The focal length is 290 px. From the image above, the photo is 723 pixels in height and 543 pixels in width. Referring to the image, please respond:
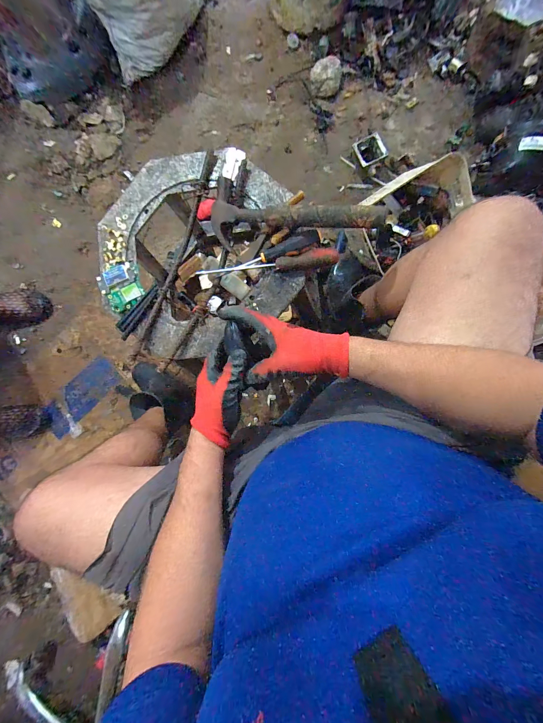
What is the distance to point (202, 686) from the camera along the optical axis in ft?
0.913

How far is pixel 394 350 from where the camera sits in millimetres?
341

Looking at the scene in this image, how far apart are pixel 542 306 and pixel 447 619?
0.667 metres

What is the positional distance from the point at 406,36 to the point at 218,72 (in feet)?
1.913

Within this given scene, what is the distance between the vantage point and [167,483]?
1.405 ft

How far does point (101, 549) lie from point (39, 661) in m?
0.860

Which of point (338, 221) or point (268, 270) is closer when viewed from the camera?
point (338, 221)

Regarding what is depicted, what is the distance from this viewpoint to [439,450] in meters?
0.334

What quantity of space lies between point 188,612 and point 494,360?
414mm

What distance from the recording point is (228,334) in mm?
406

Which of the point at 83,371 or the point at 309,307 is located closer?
the point at 309,307

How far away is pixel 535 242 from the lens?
1.103 feet

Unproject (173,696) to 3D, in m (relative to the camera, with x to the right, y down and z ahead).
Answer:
(-0.092, 0.315, 0.268)

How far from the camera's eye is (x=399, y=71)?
2.813 feet

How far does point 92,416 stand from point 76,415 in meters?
0.048

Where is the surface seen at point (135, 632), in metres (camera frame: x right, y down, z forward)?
(-0.140, 0.280, 0.294)

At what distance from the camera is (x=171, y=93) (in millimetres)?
965

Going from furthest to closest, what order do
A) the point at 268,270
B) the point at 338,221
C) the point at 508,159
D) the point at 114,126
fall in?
the point at 114,126 > the point at 508,159 > the point at 268,270 > the point at 338,221

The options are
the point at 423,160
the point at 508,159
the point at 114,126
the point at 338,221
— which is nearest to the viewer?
the point at 338,221

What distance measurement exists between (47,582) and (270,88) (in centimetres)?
165.9

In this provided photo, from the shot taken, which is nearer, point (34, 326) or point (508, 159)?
point (508, 159)

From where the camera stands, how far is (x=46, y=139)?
1001 mm

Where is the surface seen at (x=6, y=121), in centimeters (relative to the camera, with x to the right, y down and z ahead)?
(-95.1, -86.2, 102.2)
